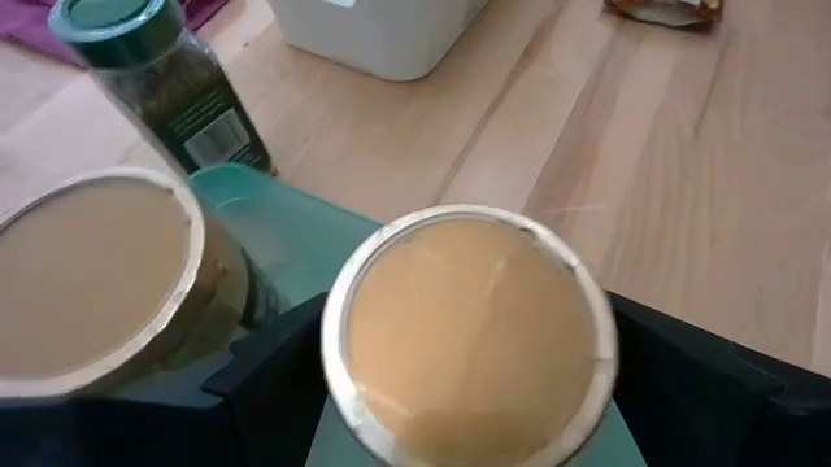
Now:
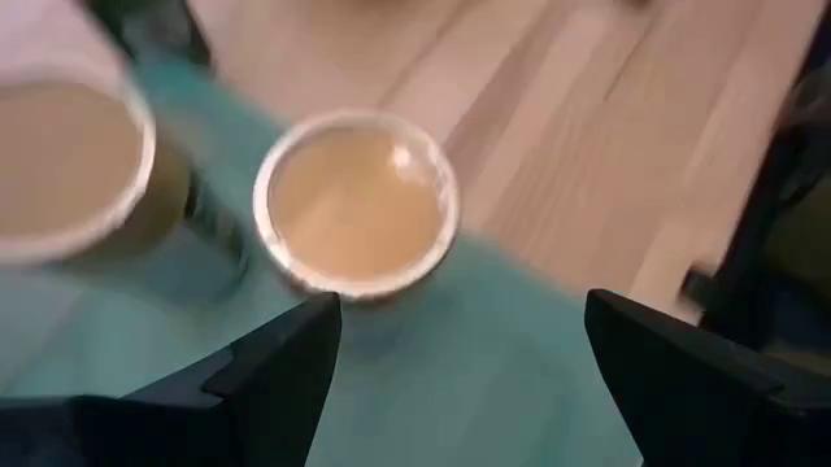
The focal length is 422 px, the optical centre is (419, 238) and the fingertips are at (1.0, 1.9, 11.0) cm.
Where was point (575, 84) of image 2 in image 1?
[658, 122]
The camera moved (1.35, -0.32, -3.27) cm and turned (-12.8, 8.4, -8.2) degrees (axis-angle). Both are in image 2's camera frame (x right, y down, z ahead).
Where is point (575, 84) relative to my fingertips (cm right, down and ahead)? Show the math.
In image 1: (658, 122)
Lens distortion: small
With the camera's turn undone = (658, 122) rotated by (12.8, -8.4, 8.2) degrees = (617, 58)
Parallax in x = 617 - 575 = 42 px
Pixels from centre = 617 - 419 = 198 px
Depth = (focal length * move right - pixels from centre * move ahead) / parallax = (422 * 1.35 - 198 * (-3.27)) / 42 = (569.7 - (-647.46)) / 42 = 1217.16 / 42 = 29.0 cm
Right of the camera = (x - centre x) * depth / focal length = (575 - 419) * 29.0 / 422 = 10.7 cm
Down from the camera = (y - centre y) * depth / focal length = (84 - 238) * 29.0 / 422 = -10.6 cm
Offset = (right, down, depth) - fingertips = (10.7, -10.6, 29.0) - (1.0, 1.9, 11.0) = (9.7, -12.5, 18.0) cm
Between the fingers? no
